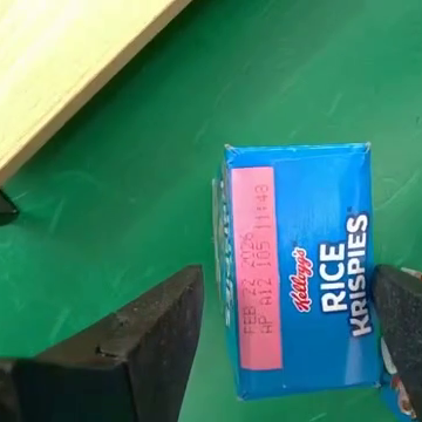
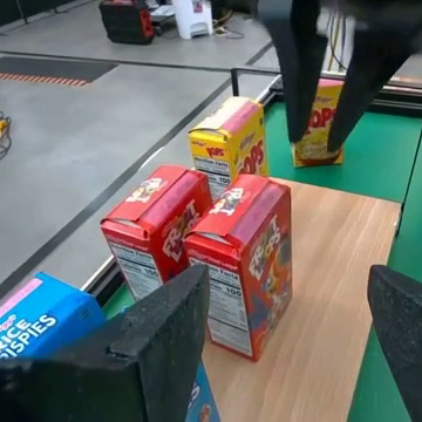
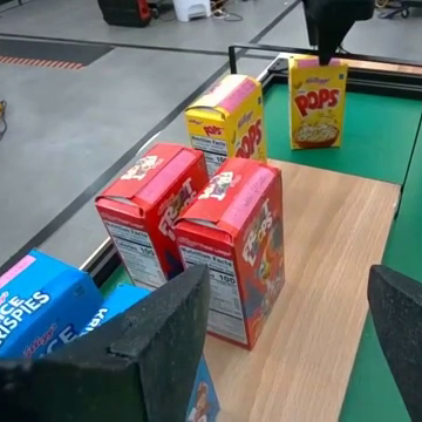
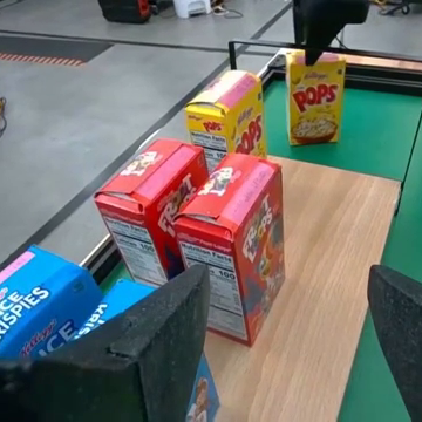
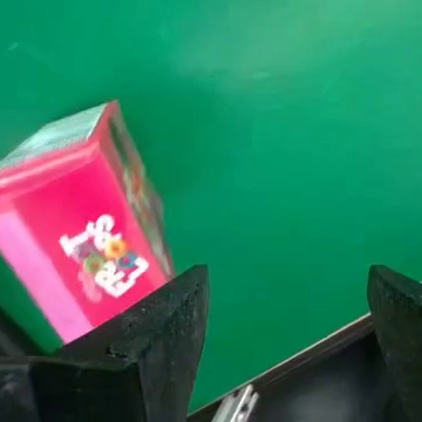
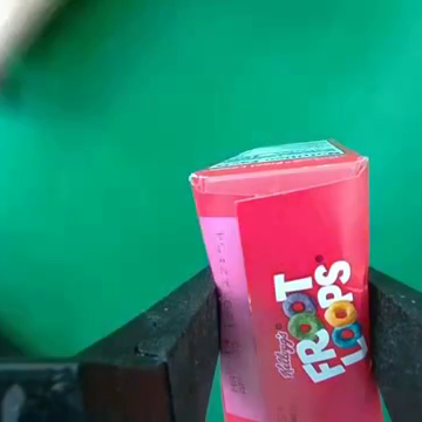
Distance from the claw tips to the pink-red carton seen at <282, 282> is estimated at 1.1 inches.
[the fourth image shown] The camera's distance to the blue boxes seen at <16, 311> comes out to 6.9 inches.
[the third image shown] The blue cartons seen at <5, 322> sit 6.8 inches from the camera.
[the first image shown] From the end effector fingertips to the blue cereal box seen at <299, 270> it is 0.3 inches.
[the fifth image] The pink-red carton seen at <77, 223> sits 4.8 inches from the camera.
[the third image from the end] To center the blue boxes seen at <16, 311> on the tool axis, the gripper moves 4.8 inches left and 1.8 inches down.
